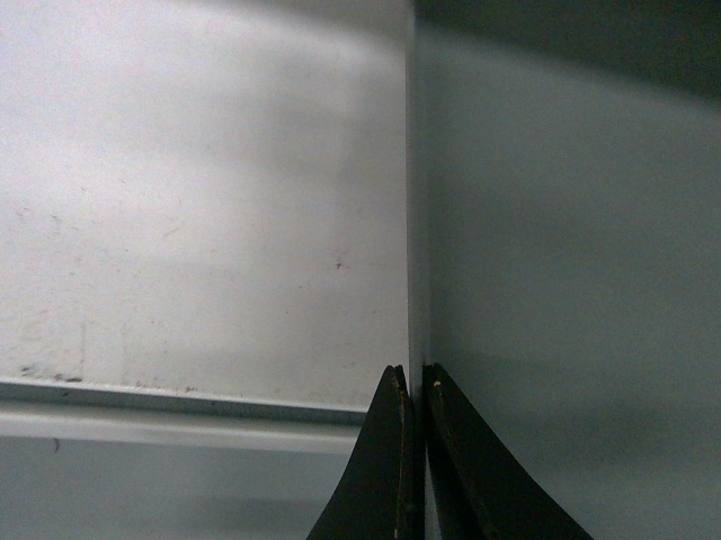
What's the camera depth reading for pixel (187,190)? Approximately 6.1 in.
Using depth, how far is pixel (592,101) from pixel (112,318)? Approximately 6.4 in.
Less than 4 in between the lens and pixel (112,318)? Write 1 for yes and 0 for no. 0
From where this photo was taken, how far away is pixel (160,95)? Approximately 6.4 in.
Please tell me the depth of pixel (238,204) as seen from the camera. Approximately 6.1 in.
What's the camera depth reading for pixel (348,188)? Approximately 5.5 in.
